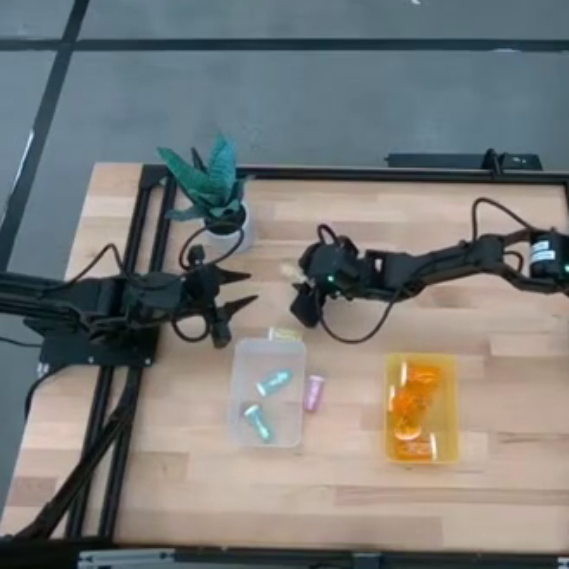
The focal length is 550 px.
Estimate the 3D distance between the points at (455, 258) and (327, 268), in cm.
20.8
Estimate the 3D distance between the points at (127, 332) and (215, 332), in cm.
15.6
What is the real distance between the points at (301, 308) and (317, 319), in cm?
4.1
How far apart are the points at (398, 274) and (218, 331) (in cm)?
31.2
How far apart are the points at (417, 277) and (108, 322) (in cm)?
48.8
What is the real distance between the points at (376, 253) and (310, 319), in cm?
17.8
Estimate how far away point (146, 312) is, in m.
0.847
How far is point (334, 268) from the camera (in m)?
0.885
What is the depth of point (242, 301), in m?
0.970
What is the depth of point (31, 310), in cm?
86.9
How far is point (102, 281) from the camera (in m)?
0.869
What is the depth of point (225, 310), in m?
0.940
